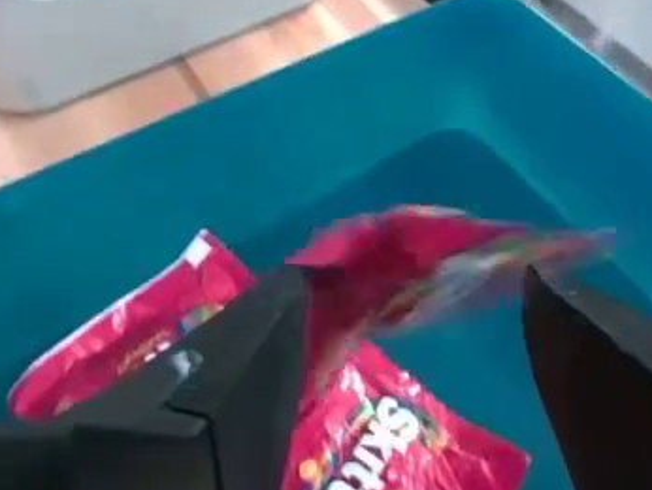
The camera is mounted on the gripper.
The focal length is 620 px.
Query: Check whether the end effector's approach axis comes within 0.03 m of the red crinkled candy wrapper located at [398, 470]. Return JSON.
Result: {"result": false}
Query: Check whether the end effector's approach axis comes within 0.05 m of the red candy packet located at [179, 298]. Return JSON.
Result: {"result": false}
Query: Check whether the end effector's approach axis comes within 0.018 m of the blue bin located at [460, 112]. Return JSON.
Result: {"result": false}
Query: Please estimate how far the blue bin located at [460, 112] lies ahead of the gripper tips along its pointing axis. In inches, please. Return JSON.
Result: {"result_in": 7}
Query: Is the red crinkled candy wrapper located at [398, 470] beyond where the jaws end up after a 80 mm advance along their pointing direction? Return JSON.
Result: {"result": false}
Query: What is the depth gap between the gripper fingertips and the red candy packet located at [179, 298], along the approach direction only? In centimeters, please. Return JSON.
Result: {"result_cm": 9}
